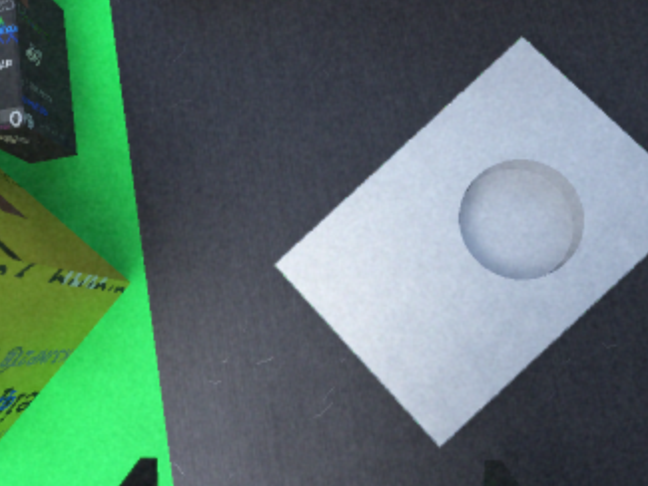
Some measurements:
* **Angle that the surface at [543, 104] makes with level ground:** 0 deg
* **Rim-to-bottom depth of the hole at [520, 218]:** 0.011m
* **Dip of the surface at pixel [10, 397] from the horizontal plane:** 90 deg
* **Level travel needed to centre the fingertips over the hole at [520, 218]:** 0.085m
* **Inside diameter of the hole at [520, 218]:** 0.035m
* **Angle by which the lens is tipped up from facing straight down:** 10 deg
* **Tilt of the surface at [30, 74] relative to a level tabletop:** 89 deg
